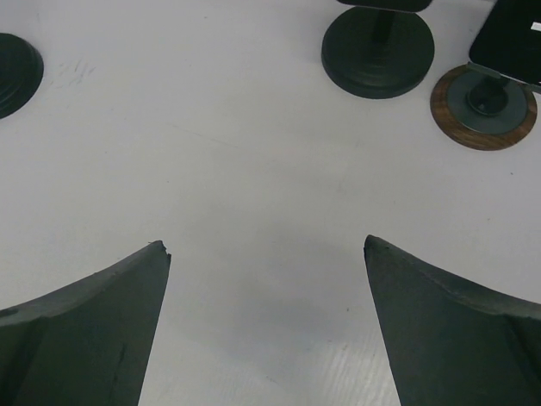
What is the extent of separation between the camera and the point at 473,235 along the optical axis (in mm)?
284

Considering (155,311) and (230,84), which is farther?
(230,84)

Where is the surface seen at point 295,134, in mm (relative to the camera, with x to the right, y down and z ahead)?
(24, -66, 330)

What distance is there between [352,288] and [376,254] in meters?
0.155

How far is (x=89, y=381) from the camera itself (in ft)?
0.271

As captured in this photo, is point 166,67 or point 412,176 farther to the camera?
point 166,67

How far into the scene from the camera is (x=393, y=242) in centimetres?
28.8

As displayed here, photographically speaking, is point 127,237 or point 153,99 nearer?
point 127,237

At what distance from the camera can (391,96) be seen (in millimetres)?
330

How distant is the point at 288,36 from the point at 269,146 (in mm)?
136

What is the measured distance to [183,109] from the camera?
35.1 cm

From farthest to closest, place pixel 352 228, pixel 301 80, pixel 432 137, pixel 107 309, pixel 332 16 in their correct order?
1. pixel 332 16
2. pixel 301 80
3. pixel 432 137
4. pixel 352 228
5. pixel 107 309

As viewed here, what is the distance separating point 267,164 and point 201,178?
0.214 feet

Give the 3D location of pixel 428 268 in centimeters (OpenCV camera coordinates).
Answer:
(5.0, 2.1, 10.6)

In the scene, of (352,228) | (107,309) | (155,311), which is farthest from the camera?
(352,228)

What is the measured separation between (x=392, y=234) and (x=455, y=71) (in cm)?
17.8

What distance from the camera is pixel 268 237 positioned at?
0.980ft

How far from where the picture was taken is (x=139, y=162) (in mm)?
335

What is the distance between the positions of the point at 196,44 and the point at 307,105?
0.149 metres

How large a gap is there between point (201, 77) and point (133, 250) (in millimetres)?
194

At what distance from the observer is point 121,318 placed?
10.0 cm

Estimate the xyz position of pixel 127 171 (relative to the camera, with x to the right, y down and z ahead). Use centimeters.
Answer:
(-14.3, -3.2, 33.3)

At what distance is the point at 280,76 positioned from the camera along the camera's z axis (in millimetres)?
353
